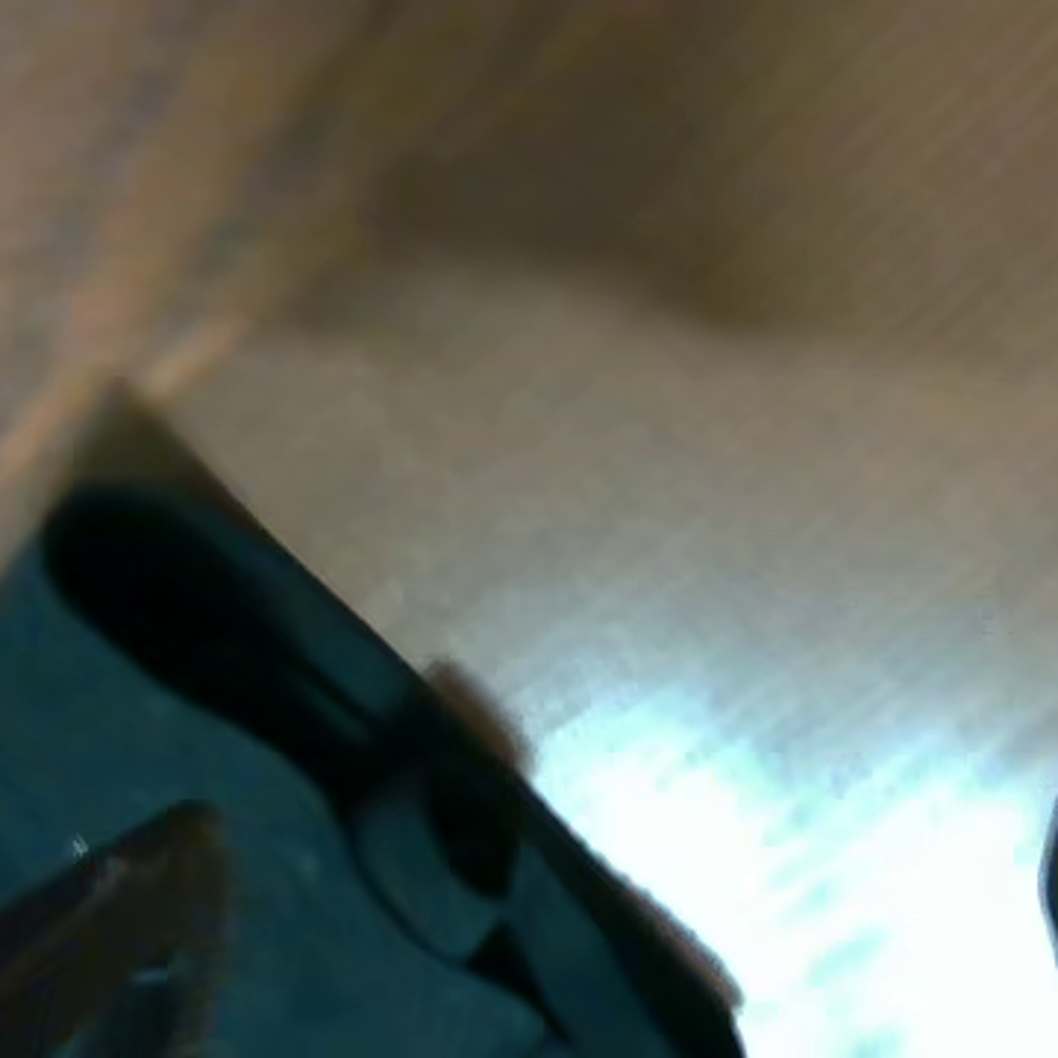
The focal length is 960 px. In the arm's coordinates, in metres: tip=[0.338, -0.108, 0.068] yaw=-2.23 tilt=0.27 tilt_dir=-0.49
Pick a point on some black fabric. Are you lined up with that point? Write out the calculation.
Black fabric: pixel (163, 677)
Spot straight below the gripper: (651, 644)
Offset right in the picture ≈ -0.091 m
Offset up in the picture ≈ -0.007 m
Picture right, in the arm's axes = (cos(yaw), sin(yaw)) = (cos(-2.23), sin(-2.23)) = (-0.612, -0.790)
Picture up, in the arm's axes = (-sin(yaw), cos(yaw)) = (0.790, -0.612)
Move = offset right × picture right + offset up × picture up = -0.091 × (-0.612, -0.790) + (-0.007) × (0.790, -0.612) = (0.050, 0.076) m
New position = tip + move = (0.338, -0.108) + (0.050, 0.076) = (0.388, -0.032) m
Length of the move = √(0.050² + 0.076²) = 0.091 m
Lined up (within 0.02 m)? 0.091 ≥ 0.02, so no
